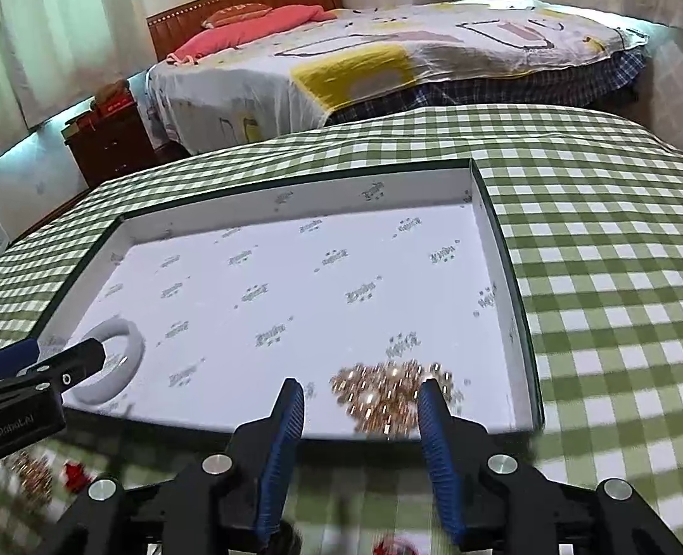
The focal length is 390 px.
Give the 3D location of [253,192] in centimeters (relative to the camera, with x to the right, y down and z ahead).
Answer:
(-7.3, -7.1, 31.3)

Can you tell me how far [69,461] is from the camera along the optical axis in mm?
181

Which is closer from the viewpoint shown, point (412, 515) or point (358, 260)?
point (412, 515)

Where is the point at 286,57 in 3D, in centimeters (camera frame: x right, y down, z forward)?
(-11.4, -43.8, 68.8)

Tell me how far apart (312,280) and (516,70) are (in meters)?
0.794

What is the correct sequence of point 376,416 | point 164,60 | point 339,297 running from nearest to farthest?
point 376,416
point 339,297
point 164,60

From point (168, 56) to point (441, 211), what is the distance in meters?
2.365

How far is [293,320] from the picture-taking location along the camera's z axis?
0.762 ft

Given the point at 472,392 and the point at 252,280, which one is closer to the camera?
the point at 472,392

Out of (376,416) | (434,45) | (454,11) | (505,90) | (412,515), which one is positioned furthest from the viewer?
(454,11)

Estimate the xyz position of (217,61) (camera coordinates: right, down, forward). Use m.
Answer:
(-0.502, -0.866, 1.337)

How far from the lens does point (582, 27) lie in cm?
94.5

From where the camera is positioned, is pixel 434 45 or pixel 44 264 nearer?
pixel 44 264

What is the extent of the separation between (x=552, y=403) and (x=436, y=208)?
6.85 inches

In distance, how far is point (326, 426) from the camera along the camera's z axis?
0.174 meters

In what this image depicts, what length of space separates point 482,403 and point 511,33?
104.5 cm

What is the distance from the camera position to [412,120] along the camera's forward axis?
0.489 m

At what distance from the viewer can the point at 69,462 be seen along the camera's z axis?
181 millimetres

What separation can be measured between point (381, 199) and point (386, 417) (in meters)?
0.184

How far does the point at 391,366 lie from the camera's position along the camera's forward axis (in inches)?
7.25

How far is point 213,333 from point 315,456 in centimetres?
11.2

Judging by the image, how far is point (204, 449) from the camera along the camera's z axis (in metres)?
0.169

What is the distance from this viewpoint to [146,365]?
229 millimetres
